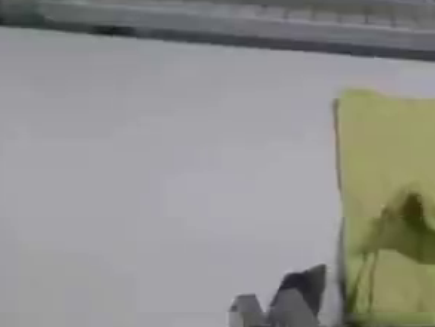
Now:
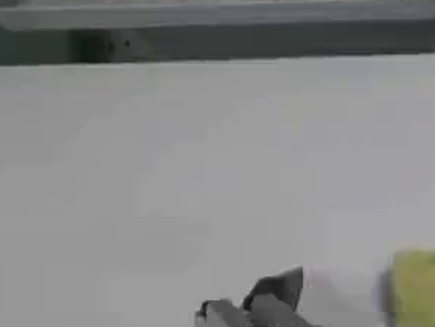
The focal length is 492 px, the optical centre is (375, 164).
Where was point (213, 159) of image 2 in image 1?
[228, 102]
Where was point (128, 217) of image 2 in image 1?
[165, 126]
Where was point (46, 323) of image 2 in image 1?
[111, 169]
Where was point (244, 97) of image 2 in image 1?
[254, 71]
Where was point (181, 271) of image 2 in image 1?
[203, 155]
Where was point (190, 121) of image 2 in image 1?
[212, 80]
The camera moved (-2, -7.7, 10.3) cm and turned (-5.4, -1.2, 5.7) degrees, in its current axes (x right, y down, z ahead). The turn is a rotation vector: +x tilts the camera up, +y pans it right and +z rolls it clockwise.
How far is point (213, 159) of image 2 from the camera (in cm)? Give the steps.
Same point in image 1: (228, 102)
Lens distortion: small
Without the rotation = (228, 102) rotated by (5.4, 1.2, -5.7) degrees = (229, 69)
Shift in y = 69 − 159 = -90 px
Pixels from centre = 69 − 164 = -95 px
Depth = (focal length × move down − pixels from centre × move ahead) ÷ shift = (492 × (-7.7) − (-95) × 10.3) ÷ (-90) = (-3788.4 − (-978.5)) ÷ (-90) = -2809.9 ÷ (-90) = 31.2 cm
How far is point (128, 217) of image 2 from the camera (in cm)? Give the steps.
Same point in image 1: (165, 126)
Lens distortion: small
Without the rotation = (165, 126) rotated by (5.4, 1.2, -5.7) degrees = (170, 100)
Shift in y = 100 − 217 = -117 px
Pixels from centre = 100 − 164 = -64 px
Depth = (focal length × move down − pixels from centre × move ahead) ÷ shift = (492 × (-7.7) − (-64) × 10.3) ÷ (-117) = (-3788.4 − (-659.2)) ÷ (-117) = -3129.2 ÷ (-117) = 26.7 cm
